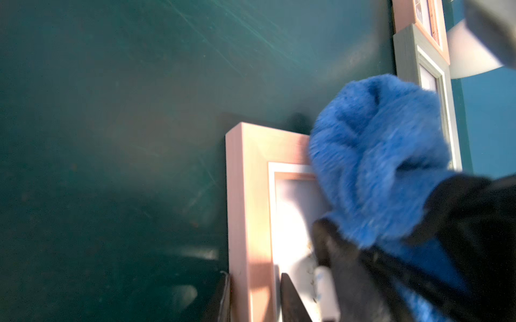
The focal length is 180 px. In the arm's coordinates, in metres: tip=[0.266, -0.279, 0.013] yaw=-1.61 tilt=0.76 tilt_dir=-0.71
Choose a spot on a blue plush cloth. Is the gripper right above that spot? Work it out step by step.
Blue plush cloth: pixel (380, 152)
Spot straight below the gripper: (256, 268)
Error right in the picture ≈ 0.038 m
Error up in the picture ≈ 0.055 m
Picture right, in the arm's axes = (cos(yaw), sin(yaw)) = (cos(-1.61), sin(-1.61)) = (-0.039, -0.999)
Picture up, in the arm's axes = (-sin(yaw), cos(yaw)) = (0.999, -0.039)
Move = error right * picture right + error up * picture up = 0.038 * (-0.039, -0.999) + 0.055 * (0.999, -0.039) = (0.053, -0.040) m
New position = tip + move = (0.266, -0.279) + (0.053, -0.040) = (0.319, -0.319) m
Length of the move = sqrt(0.053^2 + (-0.040)^2) = 0.066 m
Lined up (within 0.02 m)? 0.066 >= 0.02, so no
